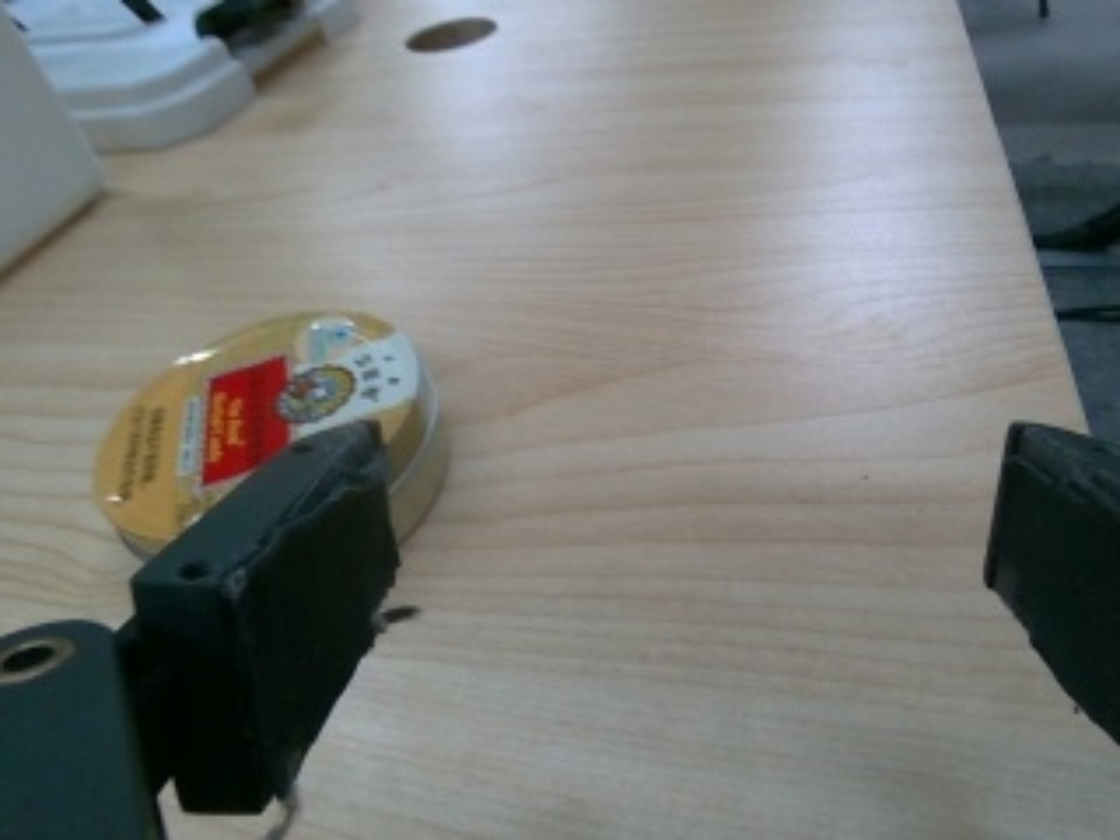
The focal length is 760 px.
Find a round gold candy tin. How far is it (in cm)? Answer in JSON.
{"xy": [313, 372], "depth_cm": 16.9}
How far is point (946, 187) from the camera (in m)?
0.233
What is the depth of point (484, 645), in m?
0.142
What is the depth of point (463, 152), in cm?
29.7
